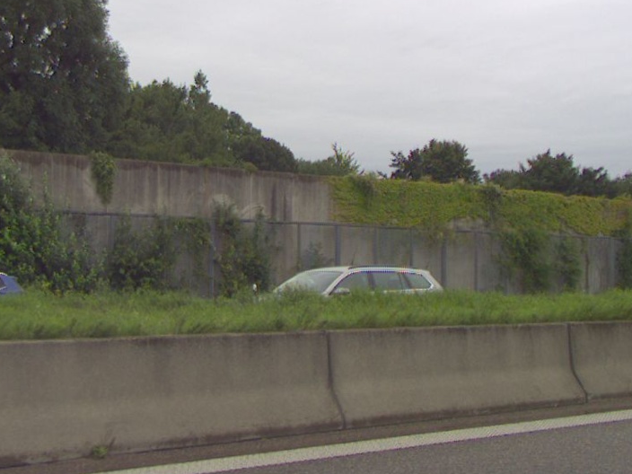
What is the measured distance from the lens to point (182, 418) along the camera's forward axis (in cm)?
680

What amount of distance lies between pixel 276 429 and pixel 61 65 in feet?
113

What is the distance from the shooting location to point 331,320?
27.4ft

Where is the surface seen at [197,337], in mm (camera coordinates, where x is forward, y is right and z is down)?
(7145, -961, 780)

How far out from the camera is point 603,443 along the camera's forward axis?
767cm

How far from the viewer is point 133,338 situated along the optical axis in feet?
22.1

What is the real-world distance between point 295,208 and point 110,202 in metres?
10.1

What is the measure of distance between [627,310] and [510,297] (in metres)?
1.46

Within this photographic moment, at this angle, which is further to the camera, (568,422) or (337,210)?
(337,210)

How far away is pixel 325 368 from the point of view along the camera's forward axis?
7973 mm

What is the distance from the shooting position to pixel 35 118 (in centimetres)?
3662

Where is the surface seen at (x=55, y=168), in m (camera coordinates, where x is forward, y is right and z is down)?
(34.34, -10.43, -2.69)

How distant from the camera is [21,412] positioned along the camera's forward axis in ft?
19.7

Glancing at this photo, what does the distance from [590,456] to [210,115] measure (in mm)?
45449

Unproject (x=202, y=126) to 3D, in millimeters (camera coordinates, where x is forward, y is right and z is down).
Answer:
(45579, -5904, -5517)

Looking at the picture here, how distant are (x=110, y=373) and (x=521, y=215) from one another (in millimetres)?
49569

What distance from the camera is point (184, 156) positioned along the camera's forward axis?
42977 mm

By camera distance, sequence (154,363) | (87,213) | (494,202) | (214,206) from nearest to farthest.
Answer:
(154,363), (87,213), (214,206), (494,202)

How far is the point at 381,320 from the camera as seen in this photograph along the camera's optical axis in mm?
8668

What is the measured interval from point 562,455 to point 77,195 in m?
30.4

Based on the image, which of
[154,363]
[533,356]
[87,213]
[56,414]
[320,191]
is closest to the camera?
[56,414]

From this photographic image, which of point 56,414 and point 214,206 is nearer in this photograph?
point 56,414
